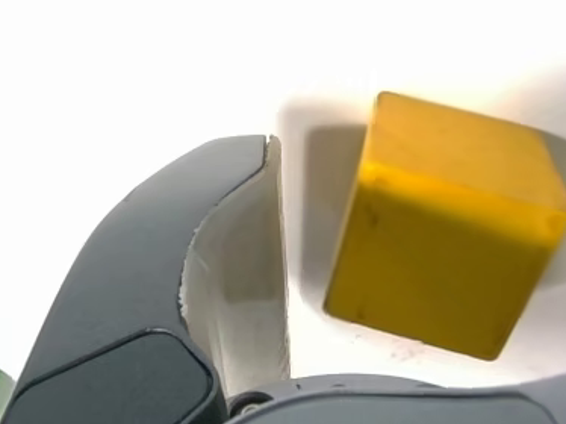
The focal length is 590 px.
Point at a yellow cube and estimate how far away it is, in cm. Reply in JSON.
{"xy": [444, 229], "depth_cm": 11.3}
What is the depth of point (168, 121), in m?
0.163
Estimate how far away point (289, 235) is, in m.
0.173
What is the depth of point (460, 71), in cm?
13.9
